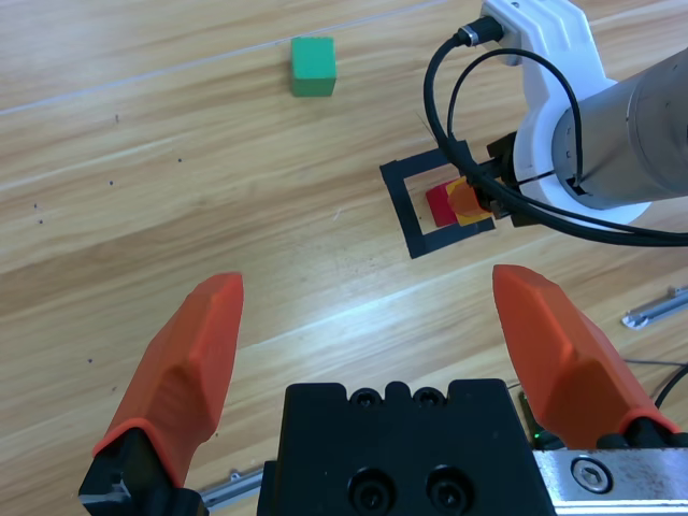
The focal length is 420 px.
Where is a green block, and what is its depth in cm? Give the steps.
Location: (314, 63)
Edge pixels: (291, 67), (335, 67)
Size in pixels = 335 − 291 = 44 px
Real size ≈ 4.1 cm
Depth = focal length × real size ÷ size in pixels = 420 × 4.1 ÷ 44 = 39.1 cm
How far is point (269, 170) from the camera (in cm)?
42.4
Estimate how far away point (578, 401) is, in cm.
9.2
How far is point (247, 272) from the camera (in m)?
0.42
